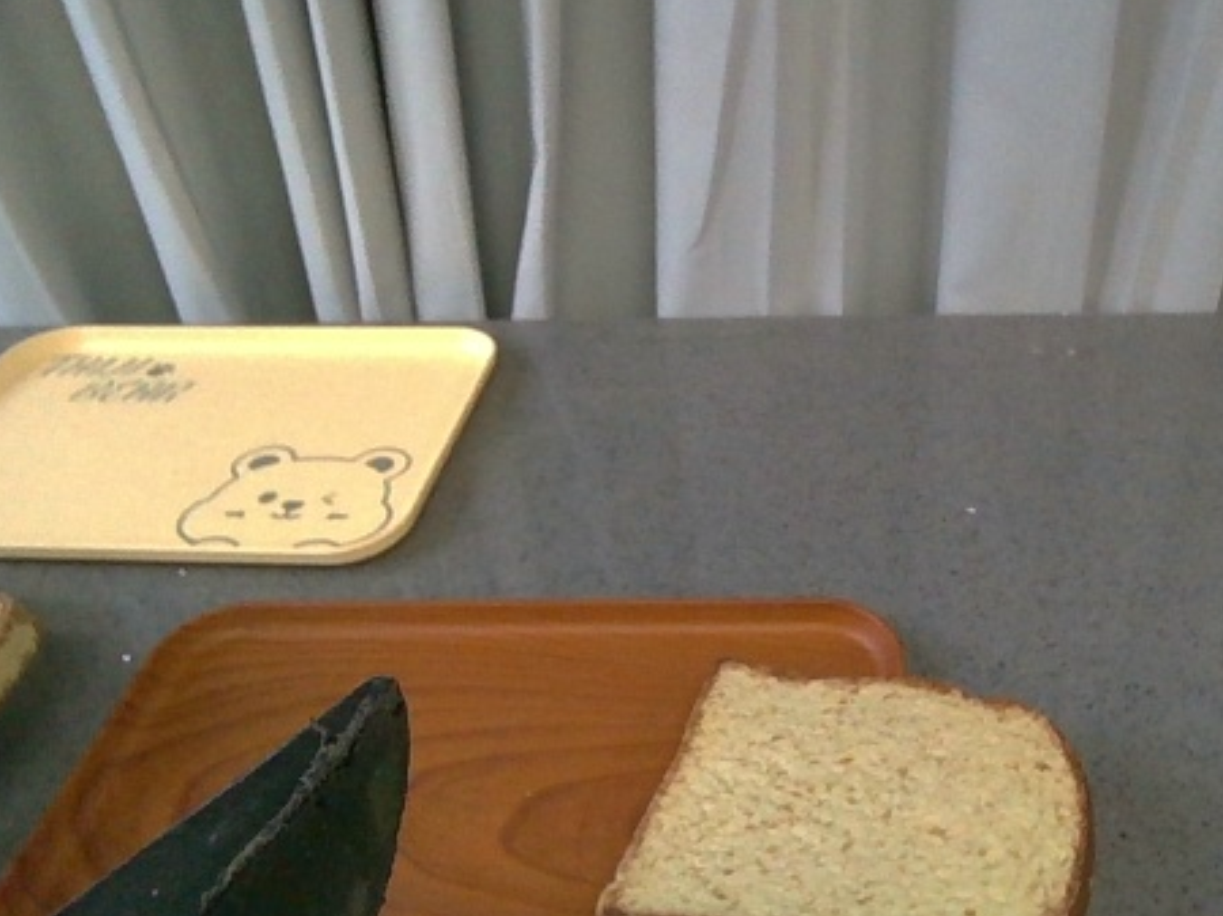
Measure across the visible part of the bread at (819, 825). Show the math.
Actual size ≈ 14.3 cm
Edges: (655, 794), (1088, 876)
Size in the image = √((1088 − 655)² + (876 − 794)²) = 441 px
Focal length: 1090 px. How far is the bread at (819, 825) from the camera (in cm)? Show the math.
Depth = focal length × actual size / size in the image = 1090 × 14.3 / 441 = 35.3 cm
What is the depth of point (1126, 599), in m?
0.48
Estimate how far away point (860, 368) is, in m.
0.66
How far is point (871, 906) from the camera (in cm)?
32.5
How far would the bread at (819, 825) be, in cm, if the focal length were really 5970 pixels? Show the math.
Depth = focal length × actual size / size in the image = 5970 × 14.3 / 441 = 193.6 cm
